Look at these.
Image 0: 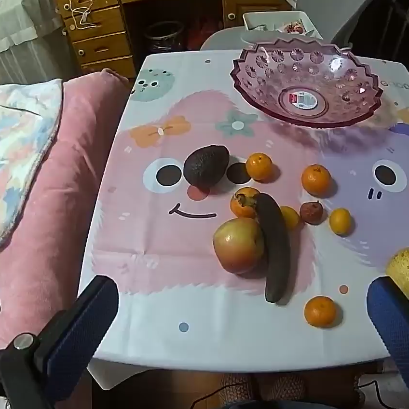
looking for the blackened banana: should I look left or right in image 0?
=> right
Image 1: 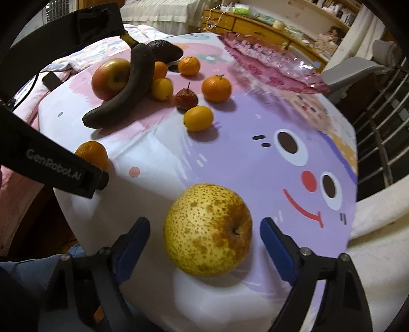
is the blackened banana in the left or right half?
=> left
